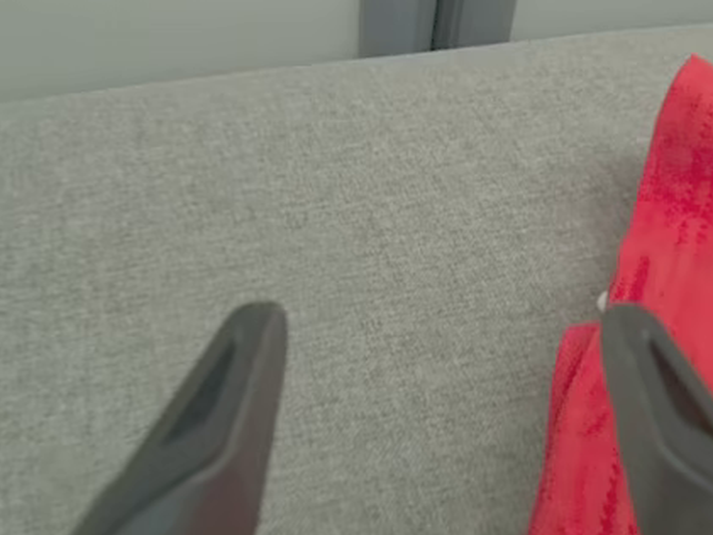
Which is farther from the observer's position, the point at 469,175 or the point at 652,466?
the point at 469,175

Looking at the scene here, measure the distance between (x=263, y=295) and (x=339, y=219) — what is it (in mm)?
29

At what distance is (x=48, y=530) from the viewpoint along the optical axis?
16.2 cm

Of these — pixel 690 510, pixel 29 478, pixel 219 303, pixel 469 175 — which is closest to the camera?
pixel 690 510

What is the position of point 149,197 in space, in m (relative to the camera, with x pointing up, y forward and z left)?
(0.017, 0.218, 0.051)

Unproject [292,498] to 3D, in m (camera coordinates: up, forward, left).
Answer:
(-0.045, 0.164, 0.012)

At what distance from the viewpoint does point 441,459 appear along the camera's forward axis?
167 millimetres

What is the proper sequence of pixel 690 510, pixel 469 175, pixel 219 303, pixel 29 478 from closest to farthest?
pixel 690 510 < pixel 29 478 < pixel 219 303 < pixel 469 175

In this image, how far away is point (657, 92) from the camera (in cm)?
24.1

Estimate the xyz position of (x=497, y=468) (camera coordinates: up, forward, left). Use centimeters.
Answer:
(-4.1, 16.5, -2.8)

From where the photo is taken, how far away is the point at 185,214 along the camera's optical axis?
21.3cm

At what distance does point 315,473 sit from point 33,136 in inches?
5.07

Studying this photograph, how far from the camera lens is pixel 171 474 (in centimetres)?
7.9

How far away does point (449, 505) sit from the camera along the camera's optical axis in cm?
16.1

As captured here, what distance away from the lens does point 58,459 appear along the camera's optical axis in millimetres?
171

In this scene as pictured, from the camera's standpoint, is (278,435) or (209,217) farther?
(209,217)

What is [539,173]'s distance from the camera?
0.22m

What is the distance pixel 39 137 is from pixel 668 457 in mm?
202

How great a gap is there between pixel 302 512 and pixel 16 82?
0.45 metres

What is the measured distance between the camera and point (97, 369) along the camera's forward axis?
183mm

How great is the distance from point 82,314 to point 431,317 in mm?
77

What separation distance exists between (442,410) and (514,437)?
16mm
